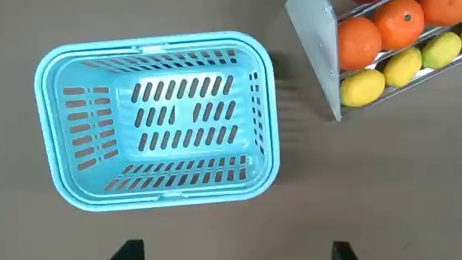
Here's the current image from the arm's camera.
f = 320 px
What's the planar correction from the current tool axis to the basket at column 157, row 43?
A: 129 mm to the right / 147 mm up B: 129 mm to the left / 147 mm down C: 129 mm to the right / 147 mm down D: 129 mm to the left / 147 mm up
D
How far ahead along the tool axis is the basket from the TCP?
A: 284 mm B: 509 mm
A
